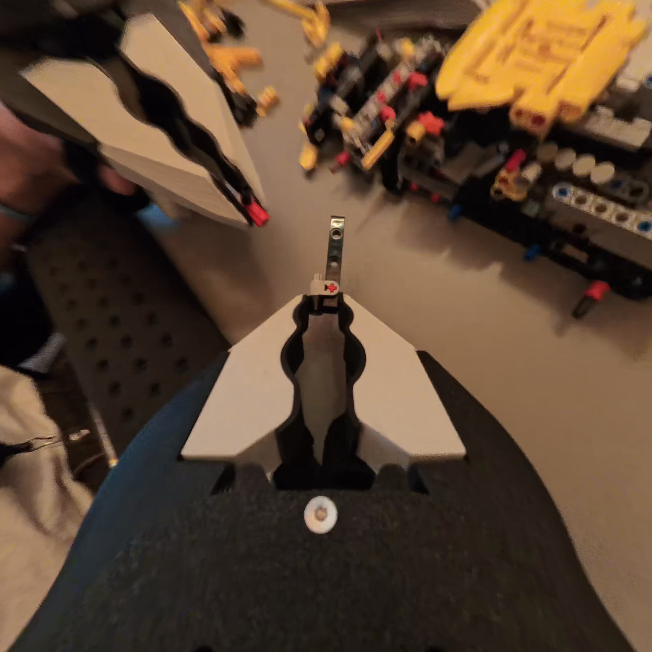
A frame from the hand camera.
> In this picture, how far from the camera is the black beam at 334,243? (Unit: cm) Return JSON.
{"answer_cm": 14.7}
> what is distance of the pin at 257,214 to the camera
(Unit: cm) Return JSON.
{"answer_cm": 12.8}
> For my depth test, please say which of the spot at 559,55 and the spot at 571,183 is the farther object. Return JSON.
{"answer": "spot at 571,183"}
